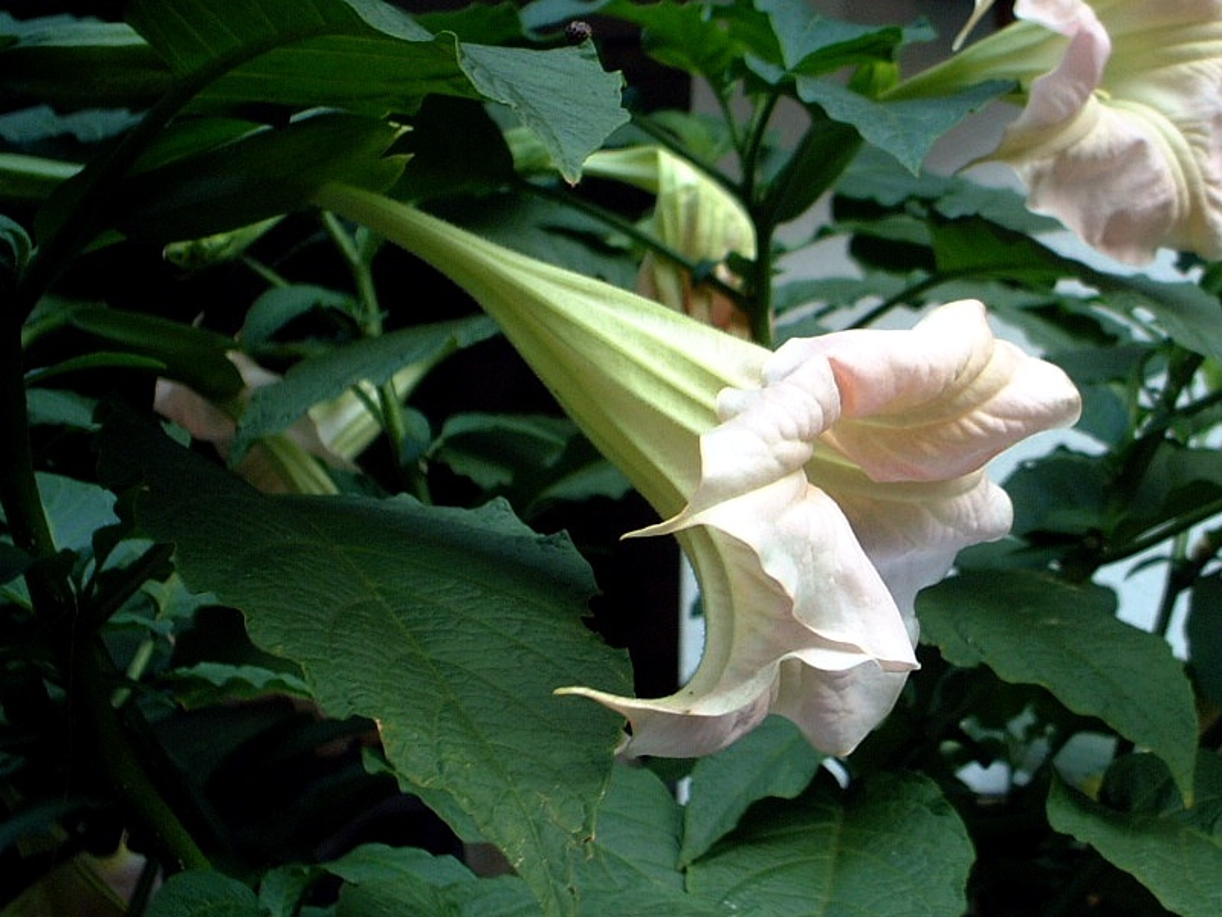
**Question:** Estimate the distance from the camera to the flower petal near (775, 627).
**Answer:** about 51.5 cm

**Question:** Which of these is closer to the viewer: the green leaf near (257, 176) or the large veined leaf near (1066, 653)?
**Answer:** the green leaf

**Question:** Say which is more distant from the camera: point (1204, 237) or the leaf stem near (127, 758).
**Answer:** point (1204, 237)

